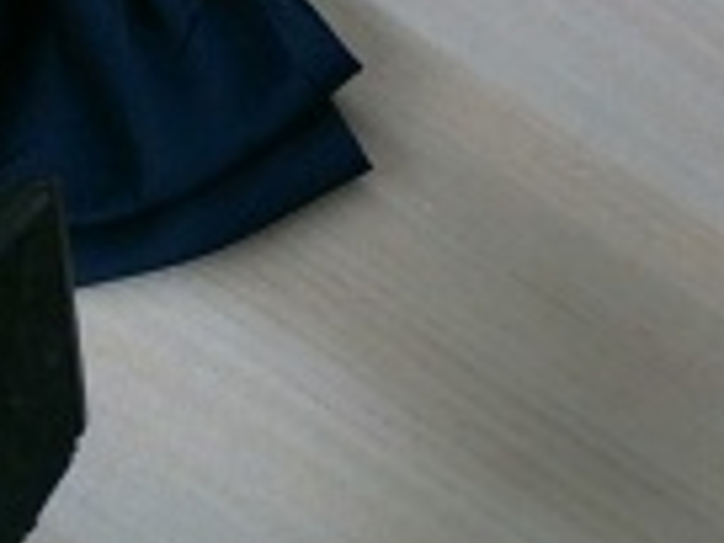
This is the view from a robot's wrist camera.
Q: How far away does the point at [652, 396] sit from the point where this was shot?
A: The camera is 15.7 centimeters from the point at [652, 396].
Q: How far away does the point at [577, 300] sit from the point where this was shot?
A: The camera is 15.7 centimeters from the point at [577, 300].
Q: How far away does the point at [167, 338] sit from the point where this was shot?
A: The camera is 16.1 centimeters from the point at [167, 338].
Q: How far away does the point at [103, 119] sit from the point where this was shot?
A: The camera is 15.5 centimeters from the point at [103, 119].
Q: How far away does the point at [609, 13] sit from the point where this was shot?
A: The camera is 15.4 centimeters from the point at [609, 13].
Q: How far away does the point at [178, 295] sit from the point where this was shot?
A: The camera is 16.0 centimeters from the point at [178, 295].
